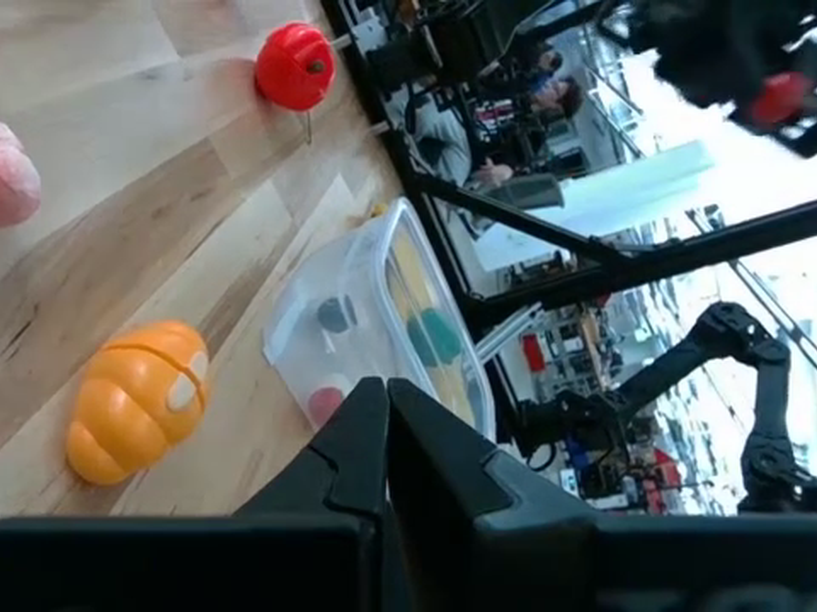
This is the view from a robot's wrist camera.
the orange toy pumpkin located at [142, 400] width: 4 centimeters
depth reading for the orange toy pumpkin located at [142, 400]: 19 centimeters
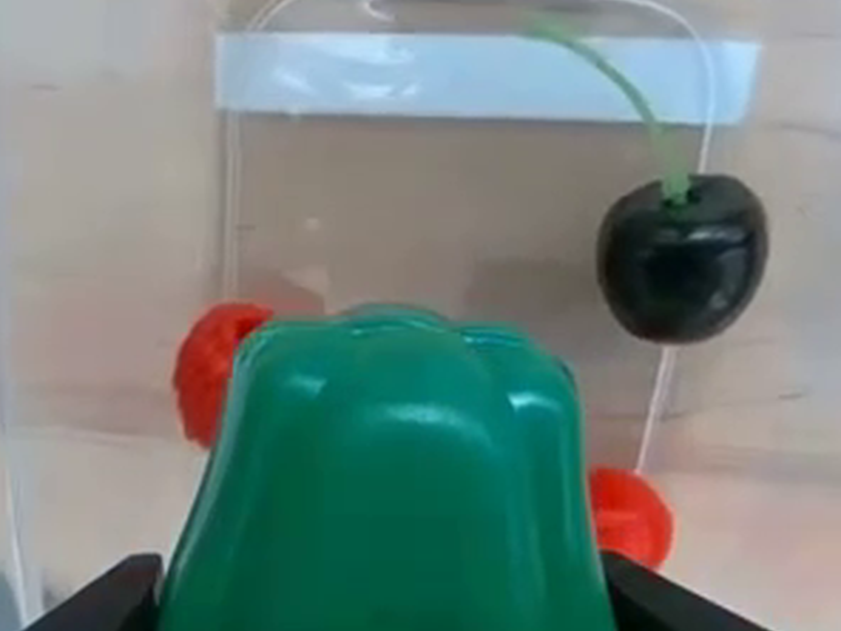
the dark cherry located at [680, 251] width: 2 centimeters
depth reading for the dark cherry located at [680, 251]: 13 centimeters
